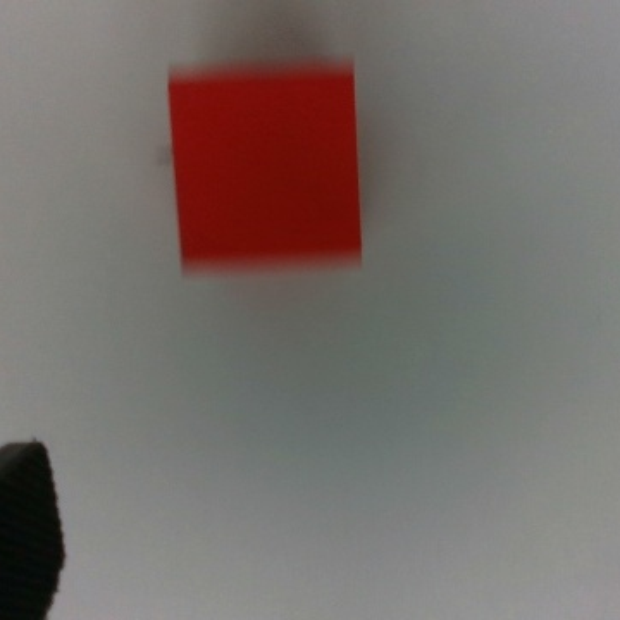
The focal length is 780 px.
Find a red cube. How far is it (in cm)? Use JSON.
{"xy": [262, 117], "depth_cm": 19.4}
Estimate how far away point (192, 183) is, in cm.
19.6
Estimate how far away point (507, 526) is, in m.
0.274
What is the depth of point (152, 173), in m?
0.257
